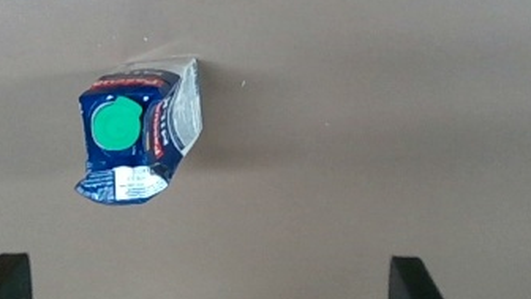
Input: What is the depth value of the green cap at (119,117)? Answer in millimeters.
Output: 403 millimeters
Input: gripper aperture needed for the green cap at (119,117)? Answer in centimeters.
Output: 3.2 centimeters
